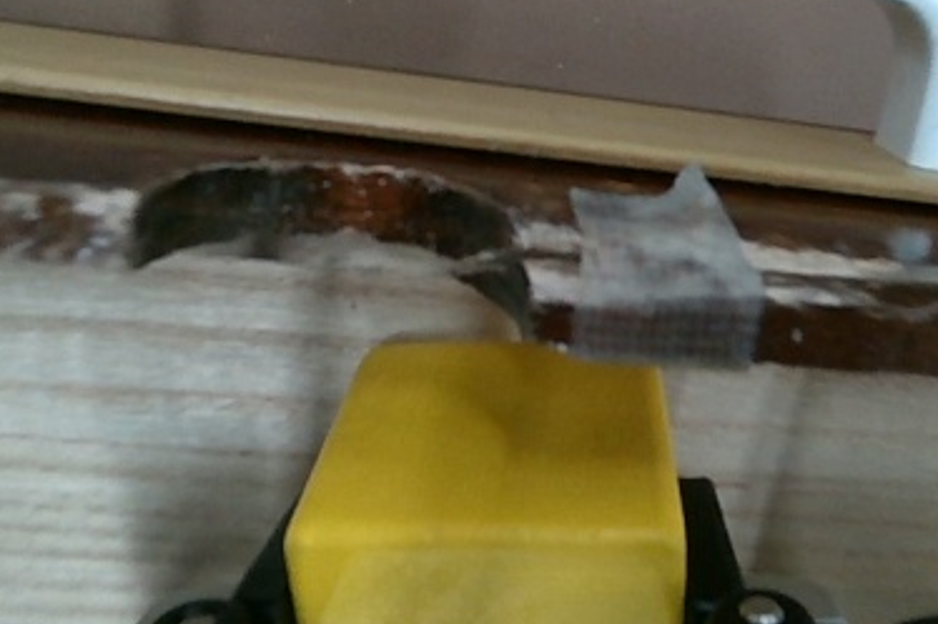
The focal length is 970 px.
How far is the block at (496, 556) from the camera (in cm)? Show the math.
True size ~ 4.6 cm
Edge pixels: (287, 556), (683, 556)
Size in pixels = 683 - 287 = 396 px
Depth = focal length * true size / size in pixels = 970 * 4.6 / 396 = 11.3 cm
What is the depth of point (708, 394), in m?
0.184
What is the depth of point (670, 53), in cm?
28.1
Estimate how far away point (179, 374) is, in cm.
16.8
